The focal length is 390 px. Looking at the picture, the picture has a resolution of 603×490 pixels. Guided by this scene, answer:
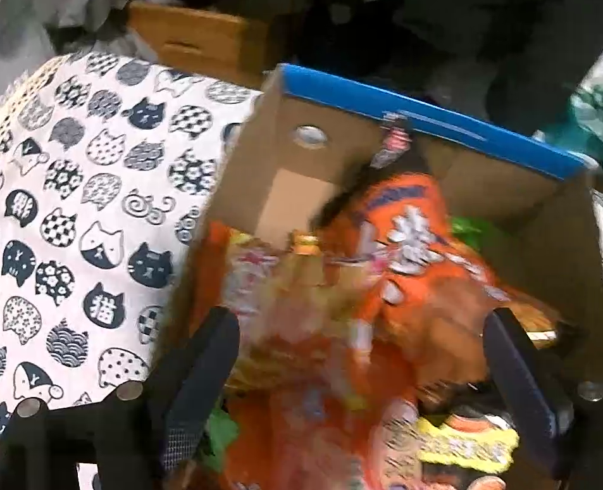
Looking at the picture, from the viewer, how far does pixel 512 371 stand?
83mm

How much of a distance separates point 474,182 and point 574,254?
0.093m

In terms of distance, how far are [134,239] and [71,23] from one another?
0.479m

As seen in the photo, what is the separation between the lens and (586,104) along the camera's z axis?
0.393 metres

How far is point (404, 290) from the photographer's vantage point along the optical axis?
0.165m

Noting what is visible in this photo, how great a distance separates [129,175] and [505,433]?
1.126 feet

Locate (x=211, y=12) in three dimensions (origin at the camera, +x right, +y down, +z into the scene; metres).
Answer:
(-0.187, -0.432, 0.632)

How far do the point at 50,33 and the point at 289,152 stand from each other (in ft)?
1.766

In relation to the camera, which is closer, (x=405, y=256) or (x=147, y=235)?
(x=405, y=256)

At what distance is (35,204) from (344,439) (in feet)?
1.029

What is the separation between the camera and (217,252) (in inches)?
6.85

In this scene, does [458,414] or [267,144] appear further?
[267,144]

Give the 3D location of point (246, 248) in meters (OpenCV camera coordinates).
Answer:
(-0.025, 0.002, 0.175)

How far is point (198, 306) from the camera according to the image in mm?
169

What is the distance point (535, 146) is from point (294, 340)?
0.648 ft

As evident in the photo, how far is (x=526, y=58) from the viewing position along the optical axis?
1.160ft

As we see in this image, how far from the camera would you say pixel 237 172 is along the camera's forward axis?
0.213 metres

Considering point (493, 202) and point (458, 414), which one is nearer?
point (458, 414)

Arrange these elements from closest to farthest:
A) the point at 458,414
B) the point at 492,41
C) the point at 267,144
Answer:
the point at 458,414 → the point at 267,144 → the point at 492,41

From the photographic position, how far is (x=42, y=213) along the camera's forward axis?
291 mm

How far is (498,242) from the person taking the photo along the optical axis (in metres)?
0.306

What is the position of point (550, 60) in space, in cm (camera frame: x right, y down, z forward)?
(27.5, -20.5, 33.3)

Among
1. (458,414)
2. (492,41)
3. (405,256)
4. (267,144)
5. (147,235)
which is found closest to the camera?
(405,256)
